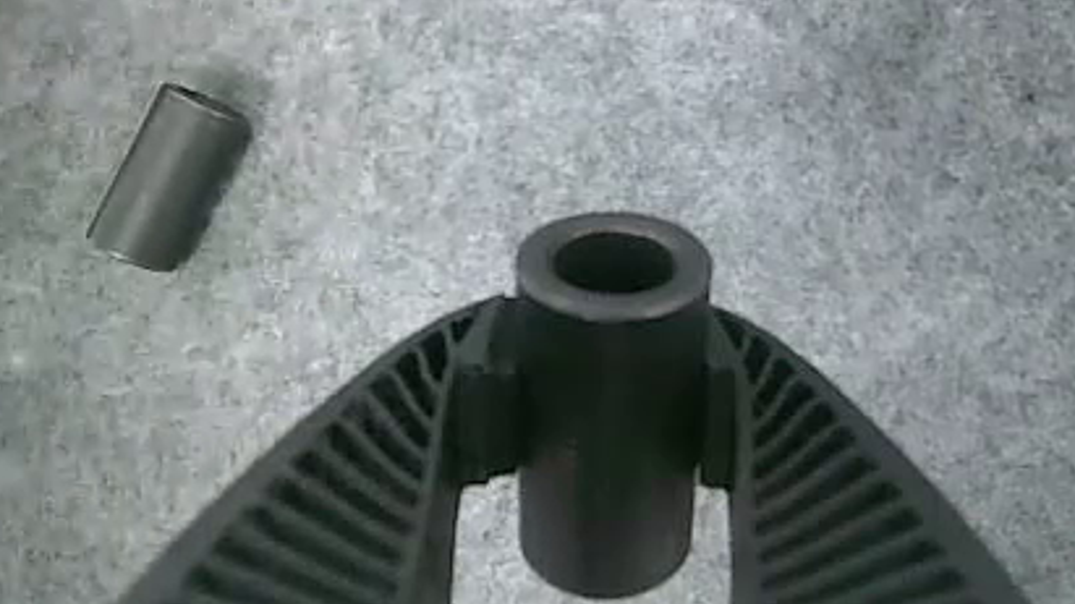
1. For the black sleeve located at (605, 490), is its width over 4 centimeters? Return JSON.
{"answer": false}
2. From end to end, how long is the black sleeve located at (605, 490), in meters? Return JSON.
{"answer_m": 0.043}
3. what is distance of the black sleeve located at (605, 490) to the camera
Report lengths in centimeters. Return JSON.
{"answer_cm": 12.3}
